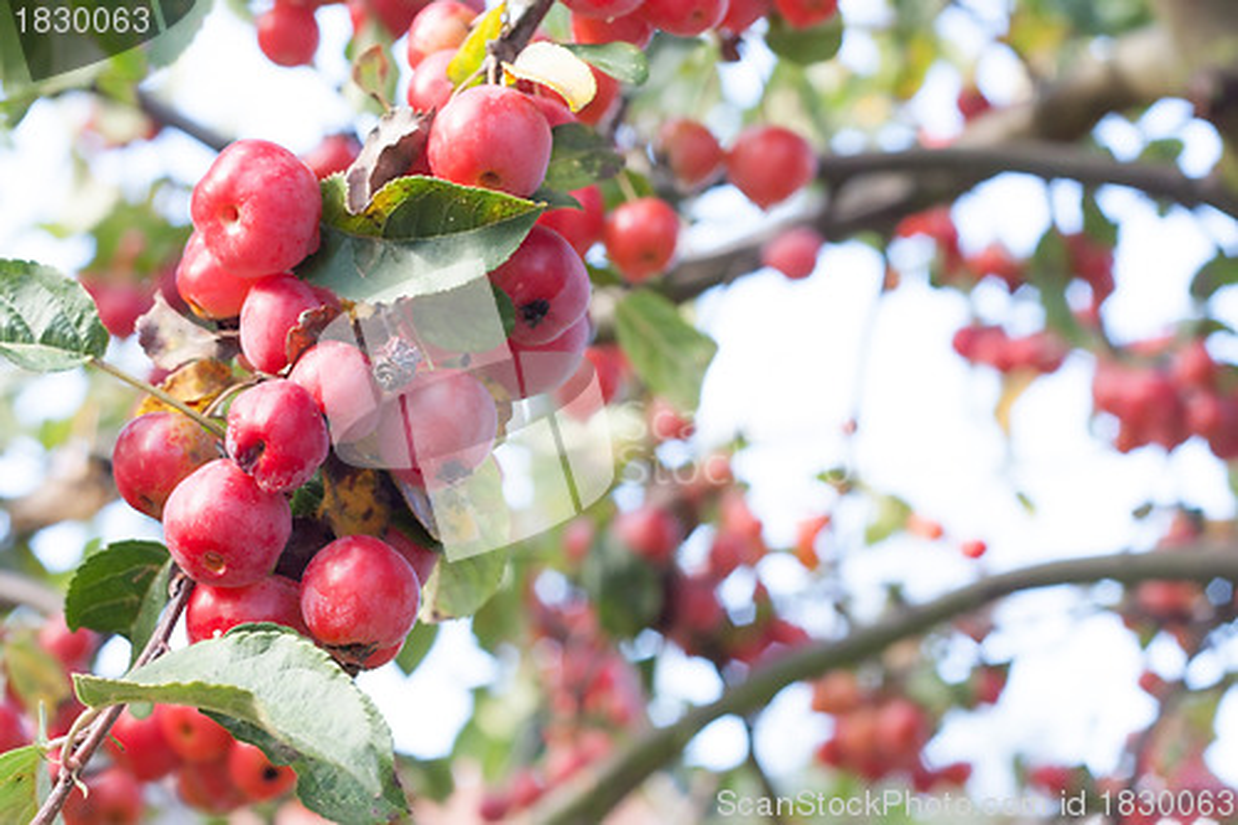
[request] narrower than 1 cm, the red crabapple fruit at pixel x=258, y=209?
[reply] no
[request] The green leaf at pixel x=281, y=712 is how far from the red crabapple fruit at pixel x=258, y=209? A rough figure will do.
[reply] 10 cm
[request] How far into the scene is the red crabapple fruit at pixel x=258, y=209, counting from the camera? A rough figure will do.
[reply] 36 cm
